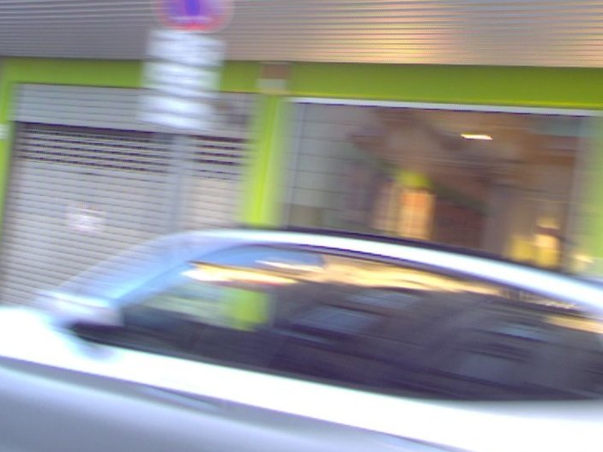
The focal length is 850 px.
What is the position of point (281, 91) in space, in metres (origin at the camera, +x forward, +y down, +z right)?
(8.81, -1.35, -0.20)

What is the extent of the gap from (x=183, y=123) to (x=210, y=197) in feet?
9.13

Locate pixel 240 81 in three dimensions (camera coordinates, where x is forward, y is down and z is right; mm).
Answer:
(9133, -1504, -654)

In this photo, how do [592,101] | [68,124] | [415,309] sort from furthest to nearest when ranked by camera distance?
[68,124]
[592,101]
[415,309]

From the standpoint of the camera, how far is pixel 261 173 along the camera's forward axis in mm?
8898

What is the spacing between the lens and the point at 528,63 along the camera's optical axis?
288 inches

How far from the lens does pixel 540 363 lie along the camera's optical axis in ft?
9.06

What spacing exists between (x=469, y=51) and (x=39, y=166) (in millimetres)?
5919

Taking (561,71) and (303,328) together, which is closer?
(303,328)

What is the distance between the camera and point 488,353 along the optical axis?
2562mm

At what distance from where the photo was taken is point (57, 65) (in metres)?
10.6

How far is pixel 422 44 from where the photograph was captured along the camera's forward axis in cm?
754

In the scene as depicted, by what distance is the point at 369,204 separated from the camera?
9.93 m

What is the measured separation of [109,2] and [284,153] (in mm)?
2349

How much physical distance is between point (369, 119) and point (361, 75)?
1.46 metres

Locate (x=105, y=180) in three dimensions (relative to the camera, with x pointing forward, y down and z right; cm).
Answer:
(1016, -52, -234)

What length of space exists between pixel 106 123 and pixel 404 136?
3661 mm

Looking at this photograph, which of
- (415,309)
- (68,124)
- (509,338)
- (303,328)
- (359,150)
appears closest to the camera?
(509,338)

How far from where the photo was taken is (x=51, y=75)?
419 inches

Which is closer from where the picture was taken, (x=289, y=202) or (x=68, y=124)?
(x=289, y=202)

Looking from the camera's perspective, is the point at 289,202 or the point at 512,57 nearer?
the point at 512,57

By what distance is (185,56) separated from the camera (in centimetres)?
650

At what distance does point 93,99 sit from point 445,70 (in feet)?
14.8
